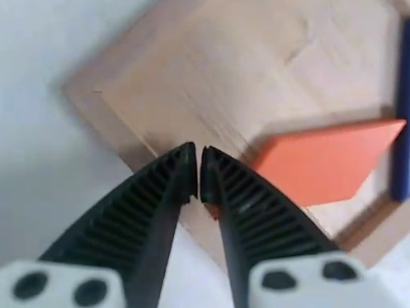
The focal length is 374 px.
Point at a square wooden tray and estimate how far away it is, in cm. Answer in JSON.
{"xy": [194, 53], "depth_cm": 14.2}
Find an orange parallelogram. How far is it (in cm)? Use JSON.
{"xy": [321, 160], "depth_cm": 14.2}
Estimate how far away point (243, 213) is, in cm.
9.6
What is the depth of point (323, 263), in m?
0.08
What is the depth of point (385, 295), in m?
0.07
